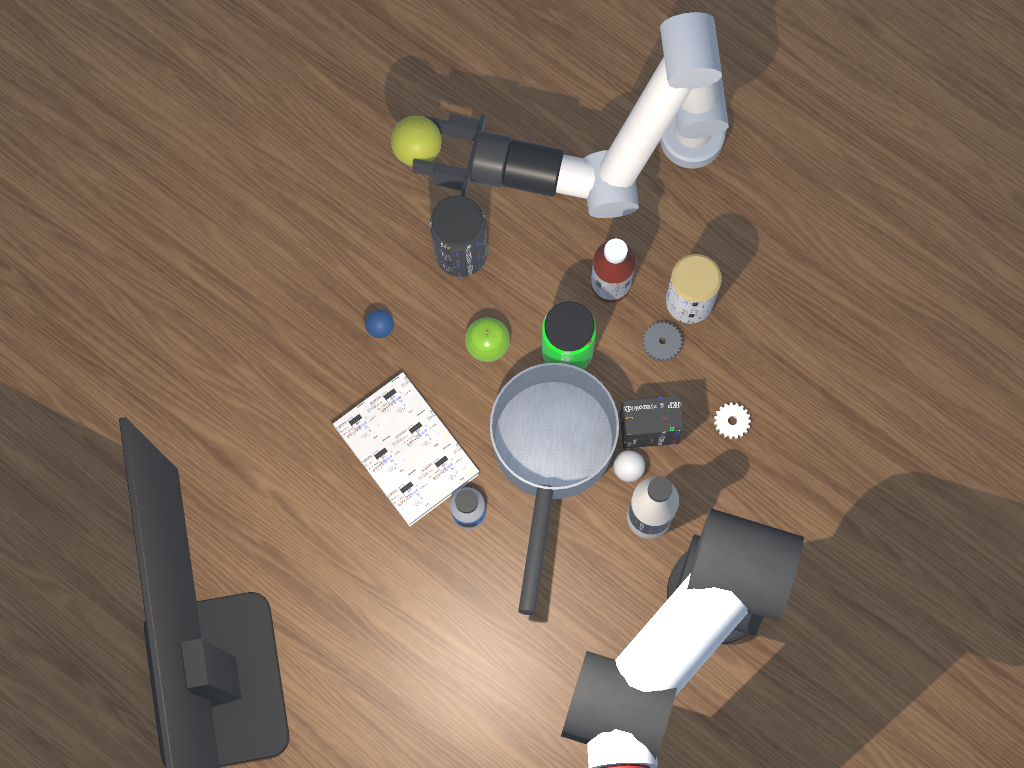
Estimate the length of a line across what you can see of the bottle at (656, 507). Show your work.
Actual size: about 5.7 cm
Endpoints: (631, 499), (674, 514)
Apparent size = sqrt((674 - 631)^2 + (514 - 499)^2) = 46 px
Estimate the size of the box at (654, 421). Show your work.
Actual size: about 8.0 cm
Endpoints: (621, 424), (682, 419)
Apparent size = sqrt((682 - 621)^2 + (424 - 419)^2) = 61 px
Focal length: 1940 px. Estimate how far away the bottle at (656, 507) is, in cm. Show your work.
Distance from the camera = focal length * actual size / apparent size = 1940 * 5.7 / 46 = 240.4 cm
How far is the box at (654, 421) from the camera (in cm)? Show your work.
Distance from the camera = focal length * actual size / apparent size = 1940 * 8.0 / 61 = 254.4 cm
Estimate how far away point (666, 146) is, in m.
2.698
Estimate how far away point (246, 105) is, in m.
2.751
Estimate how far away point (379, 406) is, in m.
2.630
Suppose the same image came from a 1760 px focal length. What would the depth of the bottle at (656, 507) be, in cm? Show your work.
Distance from the camera = focal length * actual size / apparent size = 1760 * 5.7 / 46 = 218.1 cm
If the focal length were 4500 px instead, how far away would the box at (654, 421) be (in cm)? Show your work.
Distance from the camera = focal length * actual size / apparent size = 4500 * 8.0 / 61 = 590.2 cm
